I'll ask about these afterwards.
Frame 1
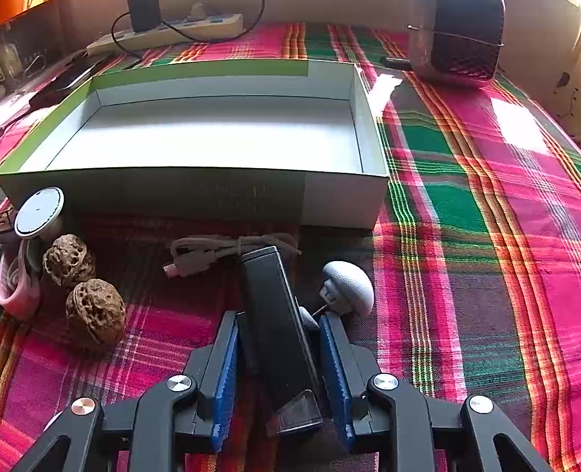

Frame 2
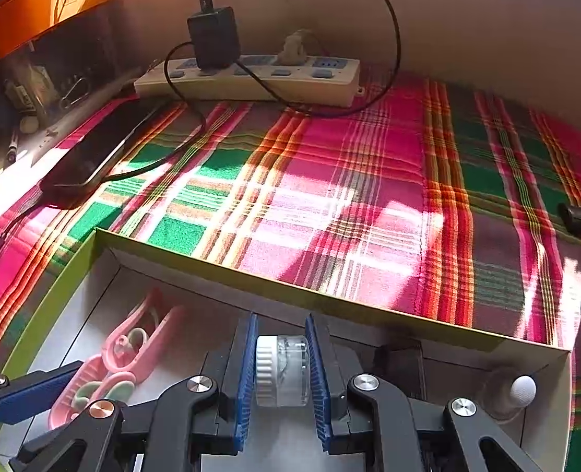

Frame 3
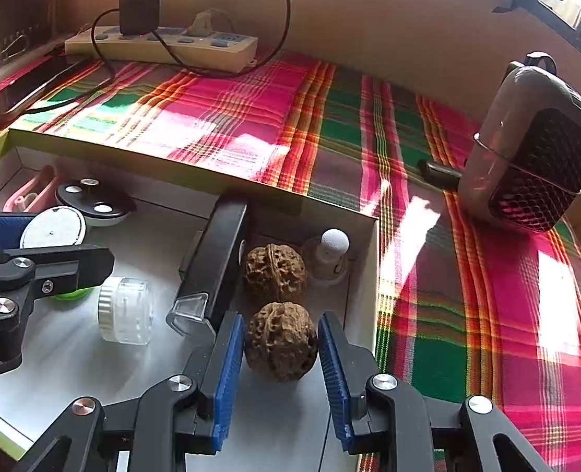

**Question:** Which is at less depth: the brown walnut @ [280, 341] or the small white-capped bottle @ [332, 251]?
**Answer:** brown walnut

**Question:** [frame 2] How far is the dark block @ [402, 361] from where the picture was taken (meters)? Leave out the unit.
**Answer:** 0.109

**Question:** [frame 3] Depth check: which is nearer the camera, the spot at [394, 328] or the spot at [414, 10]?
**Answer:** spot at [394, 328]

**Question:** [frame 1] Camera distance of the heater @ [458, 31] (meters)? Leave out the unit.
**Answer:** 0.251

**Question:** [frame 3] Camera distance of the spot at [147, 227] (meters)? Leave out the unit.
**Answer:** 0.159

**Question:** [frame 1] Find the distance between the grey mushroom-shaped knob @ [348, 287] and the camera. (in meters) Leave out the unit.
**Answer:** 0.116

